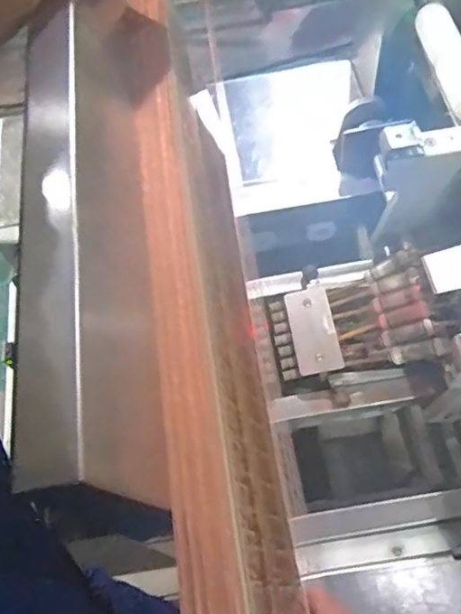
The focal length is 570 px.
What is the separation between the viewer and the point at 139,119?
1.684 feet

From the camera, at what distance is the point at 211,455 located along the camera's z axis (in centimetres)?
36.5

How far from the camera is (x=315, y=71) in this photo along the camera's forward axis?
3.311 feet

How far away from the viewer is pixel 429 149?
0.643m

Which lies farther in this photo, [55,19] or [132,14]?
[132,14]

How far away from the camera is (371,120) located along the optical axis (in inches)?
34.21

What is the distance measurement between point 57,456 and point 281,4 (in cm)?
226.4

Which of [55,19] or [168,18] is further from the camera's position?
[168,18]

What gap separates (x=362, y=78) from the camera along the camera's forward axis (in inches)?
40.44

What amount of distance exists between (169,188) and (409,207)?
39.3cm

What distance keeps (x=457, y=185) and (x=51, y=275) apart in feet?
1.873

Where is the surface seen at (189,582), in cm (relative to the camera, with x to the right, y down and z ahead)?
(-2.4, 16.3, 33.8)

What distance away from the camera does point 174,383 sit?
39.8 cm

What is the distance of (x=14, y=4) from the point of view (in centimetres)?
41.0

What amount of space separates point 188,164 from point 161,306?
149 millimetres

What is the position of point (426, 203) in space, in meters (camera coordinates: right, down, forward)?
(0.255, -0.135, 0.747)

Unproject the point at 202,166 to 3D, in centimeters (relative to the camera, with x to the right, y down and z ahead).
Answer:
(-2.4, -12.4, 51.0)

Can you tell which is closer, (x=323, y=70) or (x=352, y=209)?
(x=352, y=209)

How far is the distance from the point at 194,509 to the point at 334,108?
79.3 centimetres

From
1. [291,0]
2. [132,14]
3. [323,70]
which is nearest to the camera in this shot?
[132,14]

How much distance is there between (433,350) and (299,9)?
1.886 metres

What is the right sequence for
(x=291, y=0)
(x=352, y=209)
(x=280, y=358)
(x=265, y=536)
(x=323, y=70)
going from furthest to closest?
(x=291, y=0) > (x=323, y=70) > (x=352, y=209) > (x=280, y=358) > (x=265, y=536)

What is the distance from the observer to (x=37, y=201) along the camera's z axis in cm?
33.4
